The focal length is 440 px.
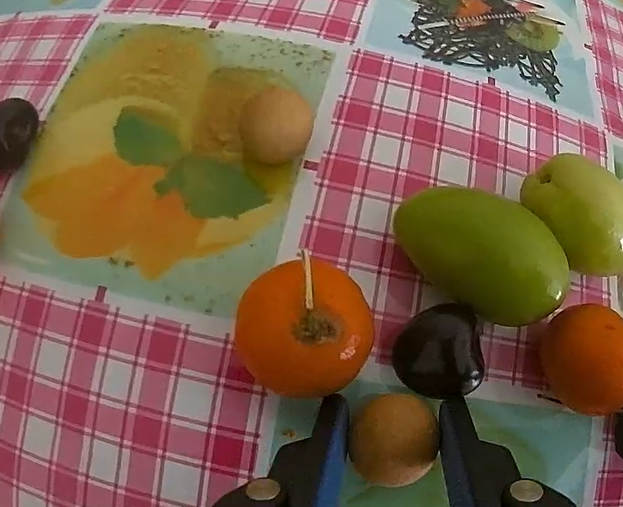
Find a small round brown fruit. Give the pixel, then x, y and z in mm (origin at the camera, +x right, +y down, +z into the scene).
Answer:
(392,443), at (20, 48, 102)

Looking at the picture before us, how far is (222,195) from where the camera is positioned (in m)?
0.146

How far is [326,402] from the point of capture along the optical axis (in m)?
0.111

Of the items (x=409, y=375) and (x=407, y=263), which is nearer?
(x=409, y=375)

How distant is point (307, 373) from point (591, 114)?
0.178 m

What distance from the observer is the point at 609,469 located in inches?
4.76

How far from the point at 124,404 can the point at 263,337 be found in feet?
0.186

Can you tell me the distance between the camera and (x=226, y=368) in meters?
0.128

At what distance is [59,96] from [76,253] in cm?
7.5

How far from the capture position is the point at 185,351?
0.423 feet

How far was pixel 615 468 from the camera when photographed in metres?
0.121

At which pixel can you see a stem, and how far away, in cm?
(309, 284), 10.4 cm

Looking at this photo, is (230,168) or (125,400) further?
(230,168)

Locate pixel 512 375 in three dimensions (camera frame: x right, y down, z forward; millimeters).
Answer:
(67, 41, 132)

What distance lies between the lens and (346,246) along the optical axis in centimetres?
14.3

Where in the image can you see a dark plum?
(7, 133)

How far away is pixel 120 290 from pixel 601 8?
301mm

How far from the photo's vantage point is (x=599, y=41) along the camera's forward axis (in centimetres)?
19.1

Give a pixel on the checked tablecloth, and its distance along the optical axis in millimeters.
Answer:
(110, 403), 122 millimeters

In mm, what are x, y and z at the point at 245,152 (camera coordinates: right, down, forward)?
(-24, -36, 151)

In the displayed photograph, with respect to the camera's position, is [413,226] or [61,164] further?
[61,164]
